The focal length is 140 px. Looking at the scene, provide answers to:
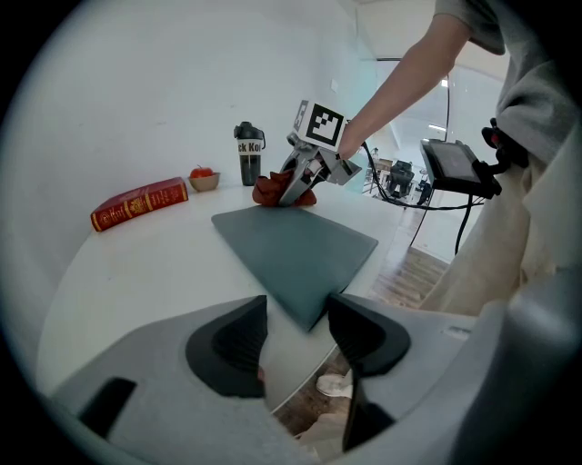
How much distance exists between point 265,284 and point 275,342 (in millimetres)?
51

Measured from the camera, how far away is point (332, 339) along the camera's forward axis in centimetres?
8.8

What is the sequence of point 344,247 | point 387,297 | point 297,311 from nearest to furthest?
point 297,311
point 344,247
point 387,297

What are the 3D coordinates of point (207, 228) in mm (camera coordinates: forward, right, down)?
(213, -145, -5)

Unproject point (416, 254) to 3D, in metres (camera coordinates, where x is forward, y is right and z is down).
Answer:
(1.528, 1.728, 0.326)

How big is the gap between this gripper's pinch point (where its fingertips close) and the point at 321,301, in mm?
21

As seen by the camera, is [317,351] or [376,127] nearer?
[317,351]

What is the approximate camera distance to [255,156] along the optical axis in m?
0.42

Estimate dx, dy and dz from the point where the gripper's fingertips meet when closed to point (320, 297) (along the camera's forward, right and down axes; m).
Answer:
(0.005, 0.017, 0.006)

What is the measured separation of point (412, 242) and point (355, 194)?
2.06m

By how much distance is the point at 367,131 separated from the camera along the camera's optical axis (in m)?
0.20

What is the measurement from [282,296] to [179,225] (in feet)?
0.78

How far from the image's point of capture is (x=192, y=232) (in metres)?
0.20

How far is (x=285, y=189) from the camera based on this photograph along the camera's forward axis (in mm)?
244

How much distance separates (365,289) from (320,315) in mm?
58

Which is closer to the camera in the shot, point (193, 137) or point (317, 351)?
point (317, 351)

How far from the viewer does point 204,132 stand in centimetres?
39.4

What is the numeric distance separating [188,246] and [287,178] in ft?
0.65

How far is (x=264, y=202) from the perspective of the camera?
255 mm

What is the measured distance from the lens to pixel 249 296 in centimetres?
11.6

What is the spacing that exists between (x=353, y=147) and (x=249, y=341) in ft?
0.99

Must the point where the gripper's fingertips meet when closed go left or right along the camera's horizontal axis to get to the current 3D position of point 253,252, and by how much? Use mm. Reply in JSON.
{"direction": "left", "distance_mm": 54}

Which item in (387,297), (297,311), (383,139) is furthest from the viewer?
(383,139)

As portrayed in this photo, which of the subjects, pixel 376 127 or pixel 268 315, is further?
pixel 376 127

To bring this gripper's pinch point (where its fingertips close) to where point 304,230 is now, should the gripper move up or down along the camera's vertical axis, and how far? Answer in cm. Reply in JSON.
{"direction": "up", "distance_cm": 5.5}

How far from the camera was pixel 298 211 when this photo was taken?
0.26m

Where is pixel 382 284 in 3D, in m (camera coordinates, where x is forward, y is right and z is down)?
(1.133, 0.861, 0.512)
